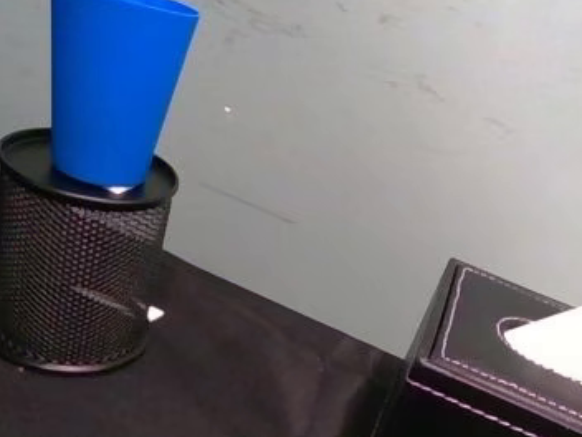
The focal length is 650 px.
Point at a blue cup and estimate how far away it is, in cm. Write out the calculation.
Position in the image: (123, 37)
Opposite edges: (52, 67), (169, 102)
Size in pixels = sqrt((169 - 52)^2 + (102 - 67)^2) = 122 px
True size: about 5.0 cm
Depth = focal length * true size / size in pixels = 650 * 5.0 / 122 = 26.6 cm
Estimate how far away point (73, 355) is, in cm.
32.0
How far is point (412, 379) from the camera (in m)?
0.256
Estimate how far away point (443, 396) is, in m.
0.254
